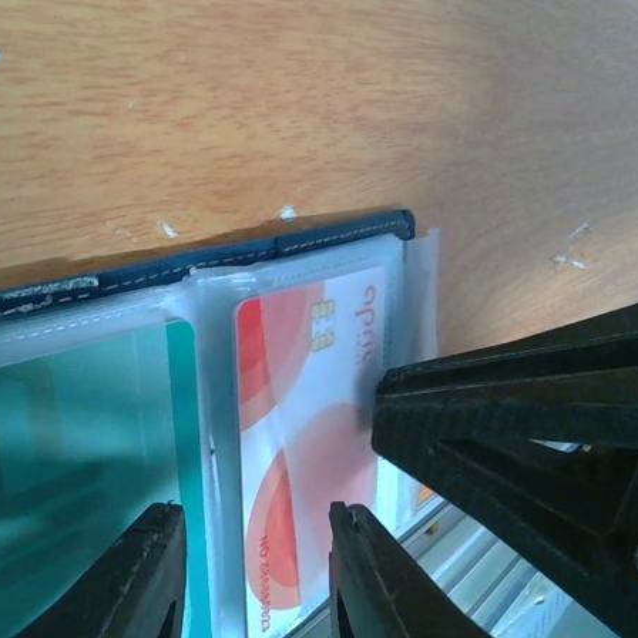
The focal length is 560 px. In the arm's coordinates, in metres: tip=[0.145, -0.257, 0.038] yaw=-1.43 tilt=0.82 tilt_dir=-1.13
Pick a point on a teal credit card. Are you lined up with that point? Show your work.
Teal credit card: pixel (7, 473)
Spot straight below the gripper: (178, 488)
Offset right in the picture ≈ -0.031 m
Offset up in the picture ≈ 0.015 m
Picture right, in the arm's axes = (cos(yaw), sin(yaw)) = (cos(-1.43), sin(-1.43)) = (0.140, -0.990)
Picture up, in the arm's axes = (-sin(yaw), cos(yaw)) = (0.990, 0.140)
Move = offset right × picture right + offset up × picture up = -0.031 × (0.140, -0.990) + 0.015 × (0.990, 0.140) = (0.011, 0.033) m
Target = tip + move = (0.145, -0.257) + (0.011, 0.033) = (0.156, -0.224) m
Distance to move = √(0.011² + 0.033²) = 0.035 m
Lined up (within 0.02 m)? 0.035 ≥ 0.02, so no
